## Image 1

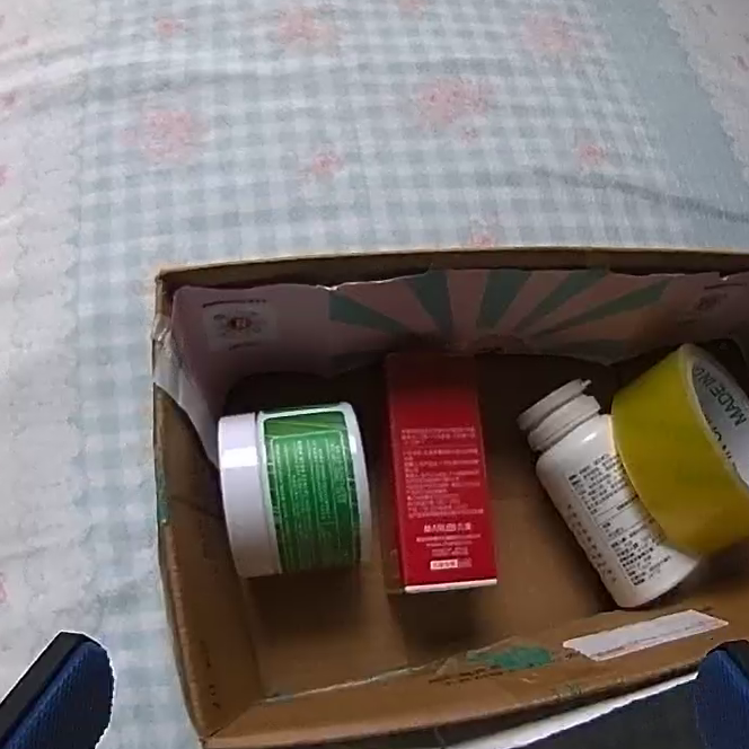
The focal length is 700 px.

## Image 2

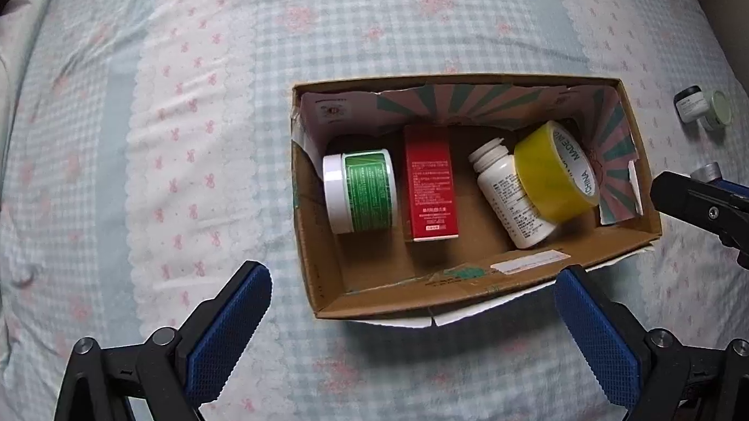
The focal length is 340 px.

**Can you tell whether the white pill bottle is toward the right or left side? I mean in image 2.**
right

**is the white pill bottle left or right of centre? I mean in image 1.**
right

